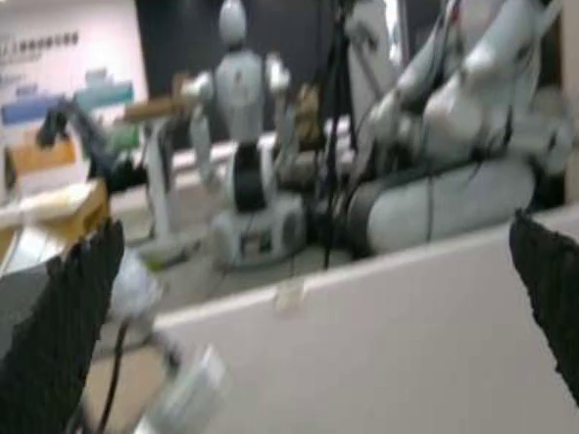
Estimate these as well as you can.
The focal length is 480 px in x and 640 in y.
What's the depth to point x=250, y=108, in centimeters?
264.8 centimeters.
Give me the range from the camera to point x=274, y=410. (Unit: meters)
0.770 meters.
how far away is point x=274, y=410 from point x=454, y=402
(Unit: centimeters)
32.1 centimeters.
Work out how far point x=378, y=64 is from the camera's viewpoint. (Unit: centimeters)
213.0 centimeters.
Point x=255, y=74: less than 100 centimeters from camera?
No.
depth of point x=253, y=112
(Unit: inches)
104.9 inches.
